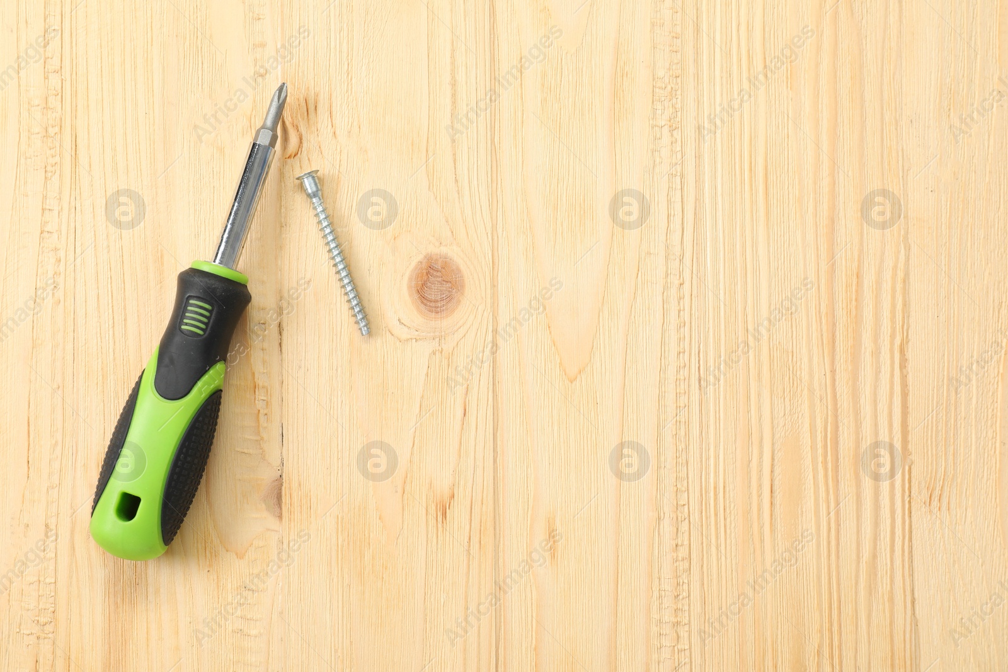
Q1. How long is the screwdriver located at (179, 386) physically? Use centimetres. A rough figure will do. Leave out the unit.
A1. 20

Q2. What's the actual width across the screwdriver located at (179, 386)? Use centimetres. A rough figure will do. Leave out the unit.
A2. 3

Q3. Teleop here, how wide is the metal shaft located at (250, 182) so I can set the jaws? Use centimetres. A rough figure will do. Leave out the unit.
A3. 1

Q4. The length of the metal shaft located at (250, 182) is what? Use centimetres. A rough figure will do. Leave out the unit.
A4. 8

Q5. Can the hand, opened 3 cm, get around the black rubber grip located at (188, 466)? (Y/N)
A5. Y

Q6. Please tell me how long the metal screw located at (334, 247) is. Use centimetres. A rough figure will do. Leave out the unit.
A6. 7

